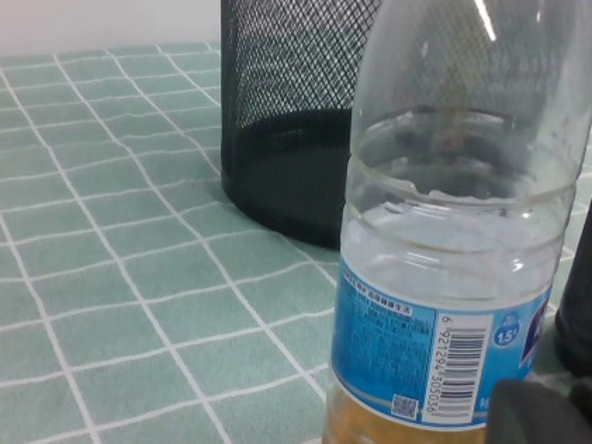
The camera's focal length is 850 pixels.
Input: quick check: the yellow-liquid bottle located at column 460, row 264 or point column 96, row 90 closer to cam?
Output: The yellow-liquid bottle located at column 460, row 264.
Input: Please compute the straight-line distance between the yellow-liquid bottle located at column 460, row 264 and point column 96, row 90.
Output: 470mm.
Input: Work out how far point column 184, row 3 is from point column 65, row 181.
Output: 289mm.
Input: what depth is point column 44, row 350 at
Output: 368mm.
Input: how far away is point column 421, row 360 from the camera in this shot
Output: 242mm.
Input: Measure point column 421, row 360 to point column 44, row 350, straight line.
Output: 195mm.
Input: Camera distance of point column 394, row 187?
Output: 232mm.
